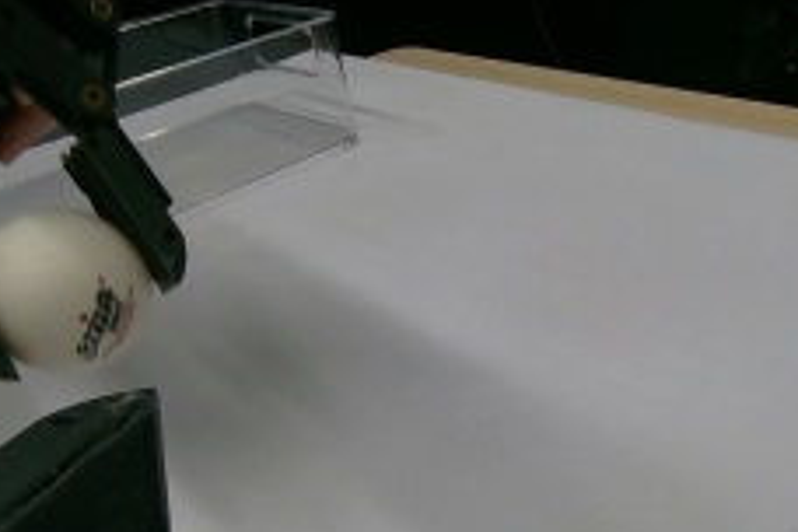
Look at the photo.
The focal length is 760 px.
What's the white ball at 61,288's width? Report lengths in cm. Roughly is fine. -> 4 centimeters
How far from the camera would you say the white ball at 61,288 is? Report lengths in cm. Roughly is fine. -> 17 centimeters
